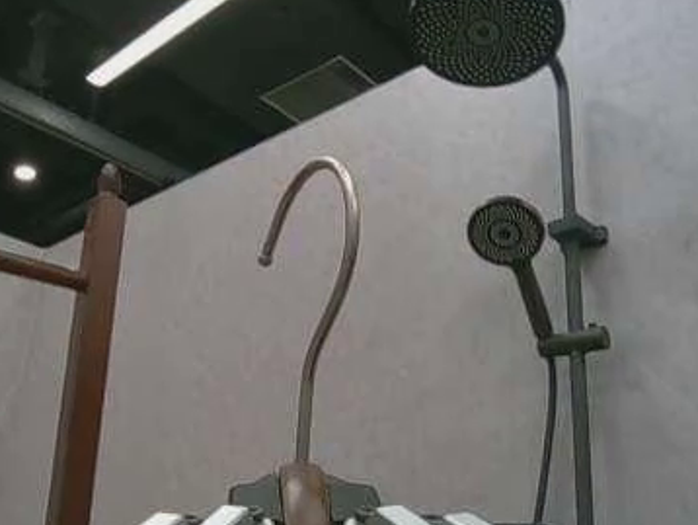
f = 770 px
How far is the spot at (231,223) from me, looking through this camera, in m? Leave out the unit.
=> 2.054
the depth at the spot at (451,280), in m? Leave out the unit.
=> 1.520
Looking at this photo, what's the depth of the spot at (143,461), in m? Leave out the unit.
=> 1.981
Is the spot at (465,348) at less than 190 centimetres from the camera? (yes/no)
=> Yes
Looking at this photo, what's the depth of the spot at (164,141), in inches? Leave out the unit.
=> 210.0
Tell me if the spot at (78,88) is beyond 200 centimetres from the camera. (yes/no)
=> Yes
